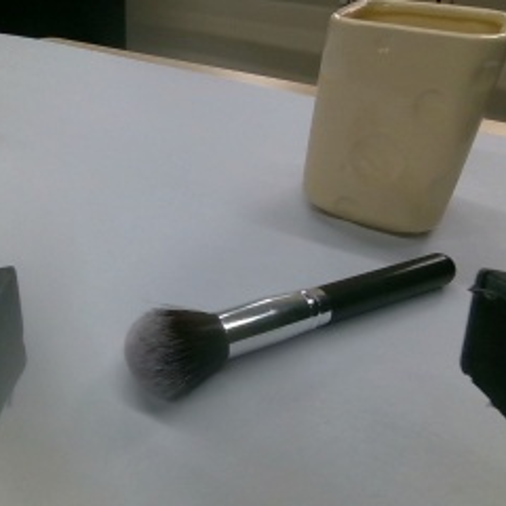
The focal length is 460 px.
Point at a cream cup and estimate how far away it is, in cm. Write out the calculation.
Pixel: (407, 117)
Edges: (318, 96), (477, 127)
Span in the image = sqrt((477 - 318)^2 + (127 - 96)^2) = 162 px
Physical span ≈ 7.8 cm
Depth = focal length * physical span / span in the image = 460 * 7.8 / 162 = 22.1 cm
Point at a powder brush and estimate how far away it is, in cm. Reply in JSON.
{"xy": [260, 321], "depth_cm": 18.8}
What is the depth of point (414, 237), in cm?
26.4
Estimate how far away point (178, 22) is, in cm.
160.0
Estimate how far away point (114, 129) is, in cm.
38.3
